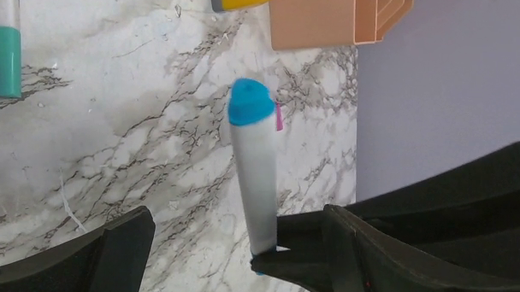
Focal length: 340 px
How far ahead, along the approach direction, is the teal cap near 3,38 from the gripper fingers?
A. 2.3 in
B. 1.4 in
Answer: A
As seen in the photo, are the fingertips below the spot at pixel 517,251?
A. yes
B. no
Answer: B
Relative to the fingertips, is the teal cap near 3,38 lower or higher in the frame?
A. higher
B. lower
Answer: A
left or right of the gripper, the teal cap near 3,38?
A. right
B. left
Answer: B
